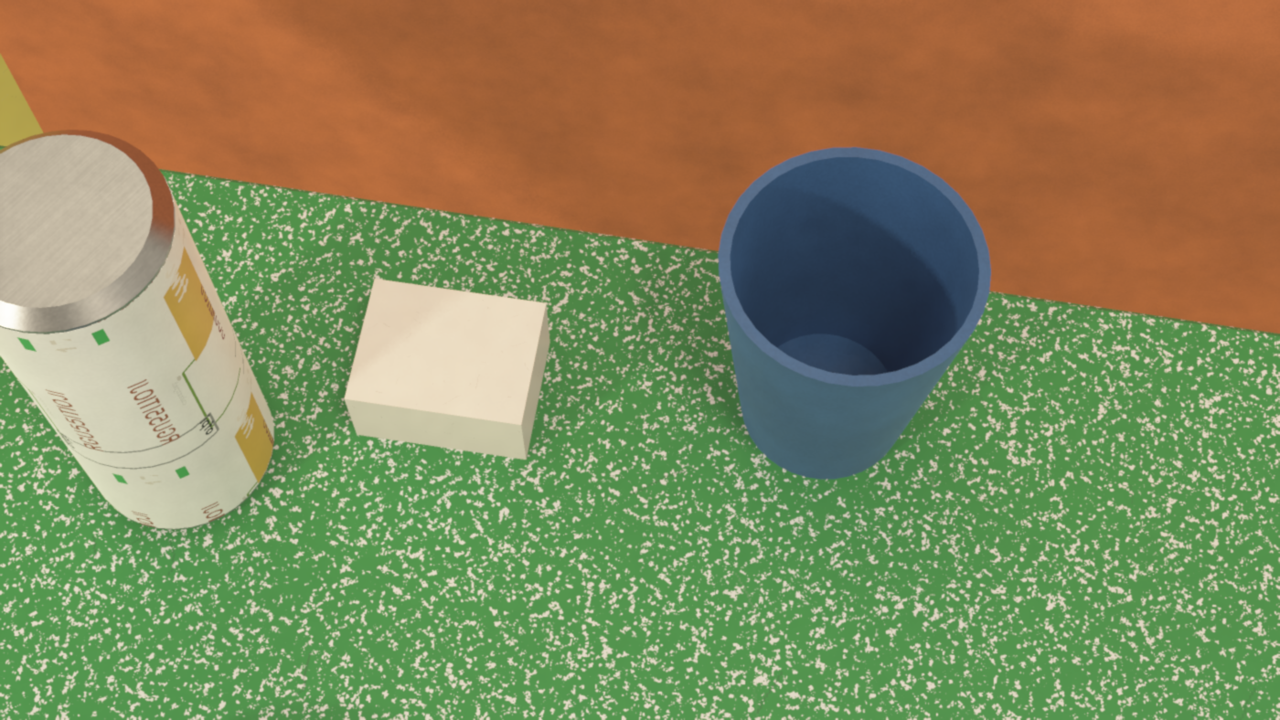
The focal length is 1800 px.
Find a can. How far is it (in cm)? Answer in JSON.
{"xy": [124, 332], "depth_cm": 41.0}
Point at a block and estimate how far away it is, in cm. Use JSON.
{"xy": [449, 368], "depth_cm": 51.1}
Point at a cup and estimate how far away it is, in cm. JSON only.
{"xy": [846, 302], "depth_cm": 52.5}
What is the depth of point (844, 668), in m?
0.500
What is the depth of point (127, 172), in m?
0.412
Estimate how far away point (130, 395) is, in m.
0.434
